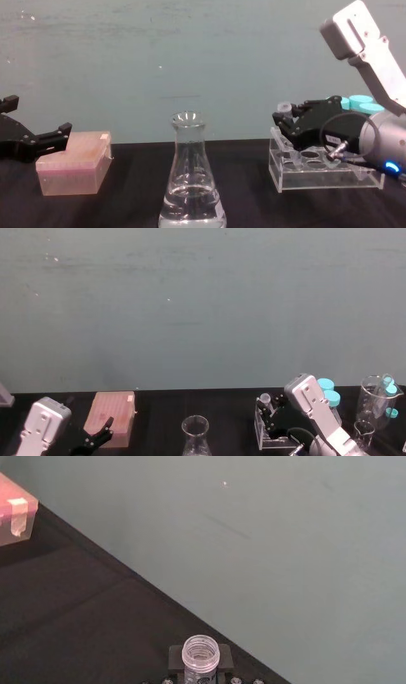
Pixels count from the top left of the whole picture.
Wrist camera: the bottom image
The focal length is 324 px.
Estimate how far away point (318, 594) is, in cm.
66.8
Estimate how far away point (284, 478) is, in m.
0.640
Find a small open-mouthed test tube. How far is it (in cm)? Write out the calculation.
Pixel: (202, 656)
Edge pixels: (184, 677), (216, 677)
Apparent size = 216 − 184 = 32 px
Real size ≈ 1.4 cm
Distance = focal length × real size ÷ apparent size = 324 × 1.4 ÷ 32 = 14.2 cm
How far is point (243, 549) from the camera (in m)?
0.722
